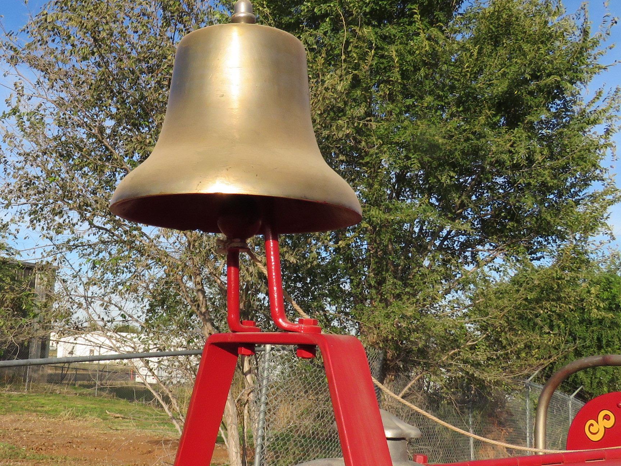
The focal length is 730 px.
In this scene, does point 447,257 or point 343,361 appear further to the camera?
point 447,257

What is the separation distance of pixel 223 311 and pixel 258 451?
160 centimetres

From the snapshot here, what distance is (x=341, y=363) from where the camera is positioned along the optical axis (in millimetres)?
1236

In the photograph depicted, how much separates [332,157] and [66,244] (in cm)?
339

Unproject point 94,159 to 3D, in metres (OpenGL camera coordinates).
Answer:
(-2.24, 0.76, -7.38)

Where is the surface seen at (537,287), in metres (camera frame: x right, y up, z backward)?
(2.76, -0.67, -9.57)

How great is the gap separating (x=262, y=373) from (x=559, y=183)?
5496 millimetres

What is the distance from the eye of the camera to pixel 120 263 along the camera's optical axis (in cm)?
734

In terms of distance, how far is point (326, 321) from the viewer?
8.91m

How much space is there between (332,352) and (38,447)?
10.1 metres

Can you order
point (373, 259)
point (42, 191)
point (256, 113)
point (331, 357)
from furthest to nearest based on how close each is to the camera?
1. point (373, 259)
2. point (42, 191)
3. point (256, 113)
4. point (331, 357)

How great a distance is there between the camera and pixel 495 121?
32.8 ft

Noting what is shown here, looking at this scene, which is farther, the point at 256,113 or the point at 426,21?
the point at 426,21

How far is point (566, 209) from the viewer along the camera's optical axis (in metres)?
10.3

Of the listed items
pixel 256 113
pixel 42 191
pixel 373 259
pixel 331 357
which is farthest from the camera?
pixel 373 259

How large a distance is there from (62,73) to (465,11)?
5813 millimetres

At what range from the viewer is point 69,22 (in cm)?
742

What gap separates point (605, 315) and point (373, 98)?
164 inches

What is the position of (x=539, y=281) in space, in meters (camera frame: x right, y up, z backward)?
(2.77, -0.58, -9.55)

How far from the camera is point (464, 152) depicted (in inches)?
379

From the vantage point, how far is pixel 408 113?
1001 centimetres

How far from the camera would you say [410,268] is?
971cm

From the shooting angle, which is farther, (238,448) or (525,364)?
(525,364)
